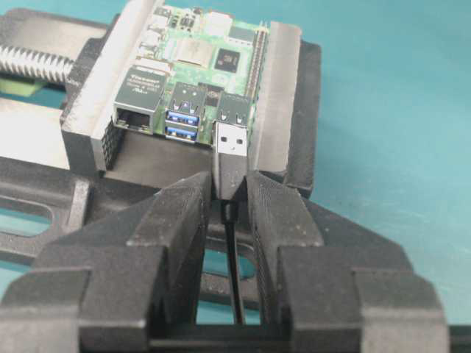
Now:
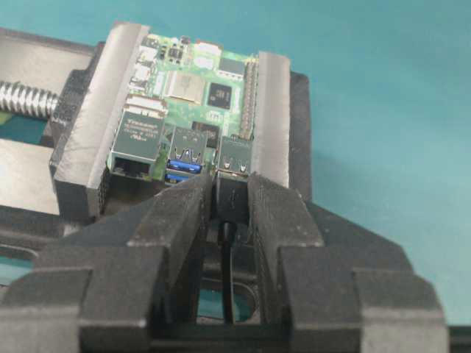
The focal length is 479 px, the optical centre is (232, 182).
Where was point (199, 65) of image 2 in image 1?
[210, 33]
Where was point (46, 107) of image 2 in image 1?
[63, 72]
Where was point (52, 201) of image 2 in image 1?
[63, 156]
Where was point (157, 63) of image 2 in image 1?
[168, 31]
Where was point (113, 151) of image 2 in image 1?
[115, 101]
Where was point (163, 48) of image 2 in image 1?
[176, 17]
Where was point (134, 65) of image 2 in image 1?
[145, 32]
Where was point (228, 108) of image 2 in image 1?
[235, 72]
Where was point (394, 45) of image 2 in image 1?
[421, 26]
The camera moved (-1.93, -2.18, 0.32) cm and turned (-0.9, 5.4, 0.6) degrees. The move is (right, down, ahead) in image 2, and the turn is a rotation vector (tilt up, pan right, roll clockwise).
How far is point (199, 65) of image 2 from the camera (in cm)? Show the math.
In image 1: (210, 33)
Lens distortion: small
Without the rotation = (210, 33) rotated by (0.9, -5.4, -0.6) degrees = (163, 24)
Shift in y = 24 − 65 = -41 px
Pixels from centre = 24 − 182 = -158 px
Depth = (focal length × move down − pixels from centre × move ahead) / shift = (479 × (-2.18) − (-158) × 0.32) / (-41) = (-1044.22 − (-50.56)) / (-41) = -993.66 / (-41) = 24.2 cm
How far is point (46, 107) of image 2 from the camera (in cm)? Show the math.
In image 1: (63, 72)
Lens distortion: small
Without the rotation = (63, 72) rotated by (0.9, -5.4, -0.6) degrees = (8, 62)
Shift in y = 62 − 107 = -45 px
Pixels from centre = 62 − 182 = -120 px
Depth = (focal length × move down − pixels from centre × move ahead) / shift = (479 × (-2.18) − (-120) × 0.32) / (-45) = (-1044.22 − (-38.4)) / (-45) = -1005.82 / (-45) = 22.4 cm
